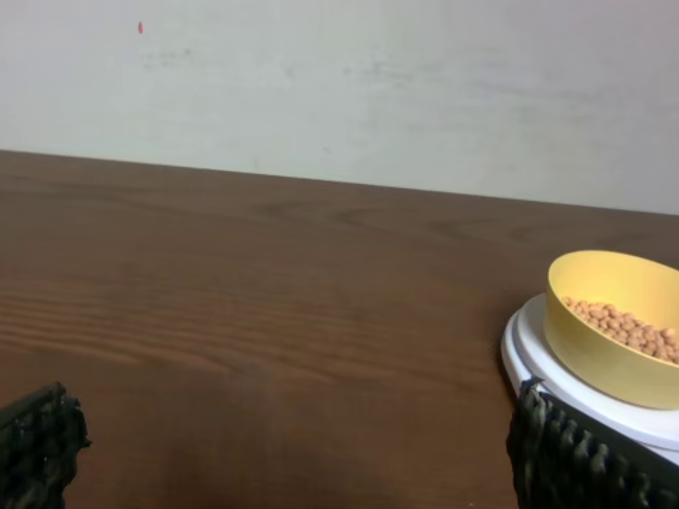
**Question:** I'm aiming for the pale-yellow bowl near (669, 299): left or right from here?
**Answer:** right

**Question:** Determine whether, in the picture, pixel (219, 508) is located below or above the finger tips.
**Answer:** below

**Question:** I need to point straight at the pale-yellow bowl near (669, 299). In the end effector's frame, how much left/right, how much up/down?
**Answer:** right: 25.9 cm, then down: 9.6 cm

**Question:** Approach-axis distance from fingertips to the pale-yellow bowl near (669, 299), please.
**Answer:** ~20.3 cm

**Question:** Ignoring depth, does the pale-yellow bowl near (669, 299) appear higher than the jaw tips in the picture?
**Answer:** yes

